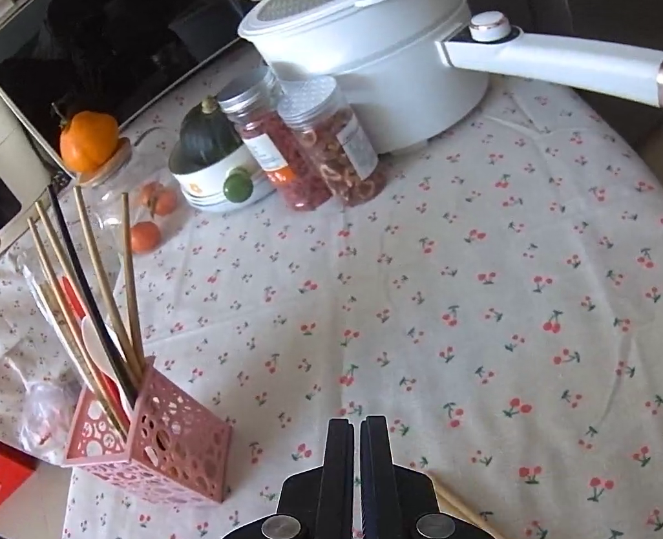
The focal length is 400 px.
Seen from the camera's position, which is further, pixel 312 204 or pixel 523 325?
pixel 312 204

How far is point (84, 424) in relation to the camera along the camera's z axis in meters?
0.306

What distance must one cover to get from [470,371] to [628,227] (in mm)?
167

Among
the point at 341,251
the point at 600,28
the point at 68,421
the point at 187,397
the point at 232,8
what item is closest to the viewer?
the point at 187,397

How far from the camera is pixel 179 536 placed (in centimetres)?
31.6

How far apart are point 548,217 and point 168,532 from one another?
1.303 ft

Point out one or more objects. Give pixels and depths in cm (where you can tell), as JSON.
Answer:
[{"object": "white lidded pot", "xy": [373, 54], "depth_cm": 39.8}, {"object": "wooden chopstick", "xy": [467, 512]}, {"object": "pink basket", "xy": [174, 441], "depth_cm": 30.1}]

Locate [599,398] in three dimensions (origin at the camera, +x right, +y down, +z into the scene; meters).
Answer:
(0.162, 0.076, 0.249)

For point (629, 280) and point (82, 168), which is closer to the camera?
point (629, 280)

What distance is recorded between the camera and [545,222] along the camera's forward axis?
357 millimetres

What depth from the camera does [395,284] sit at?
38.7 cm

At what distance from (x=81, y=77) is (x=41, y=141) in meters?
0.108

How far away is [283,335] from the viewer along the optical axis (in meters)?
0.406

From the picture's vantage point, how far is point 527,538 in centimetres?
21.7

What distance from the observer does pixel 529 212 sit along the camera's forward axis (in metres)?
0.370

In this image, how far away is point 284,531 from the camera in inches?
3.09

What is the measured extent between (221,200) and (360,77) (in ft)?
0.700

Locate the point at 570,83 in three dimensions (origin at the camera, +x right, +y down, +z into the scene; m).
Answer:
(0.187, -0.152, 0.327)
